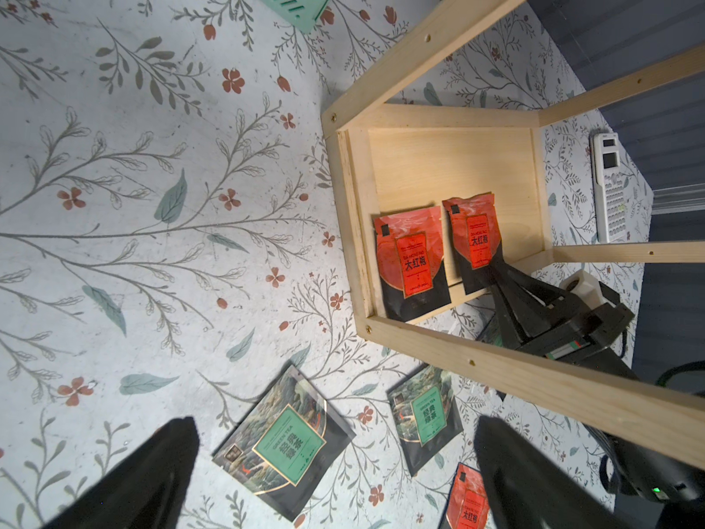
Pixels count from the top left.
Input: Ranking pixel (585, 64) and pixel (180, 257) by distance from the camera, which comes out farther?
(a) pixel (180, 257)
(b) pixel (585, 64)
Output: (b)
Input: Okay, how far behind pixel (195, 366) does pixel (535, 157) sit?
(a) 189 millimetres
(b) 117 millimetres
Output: (a)
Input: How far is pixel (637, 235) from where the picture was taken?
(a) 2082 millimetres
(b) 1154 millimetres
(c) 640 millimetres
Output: (c)
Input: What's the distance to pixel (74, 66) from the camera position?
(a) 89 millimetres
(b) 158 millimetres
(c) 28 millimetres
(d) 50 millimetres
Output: (b)
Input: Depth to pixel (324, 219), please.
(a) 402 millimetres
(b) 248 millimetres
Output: (b)
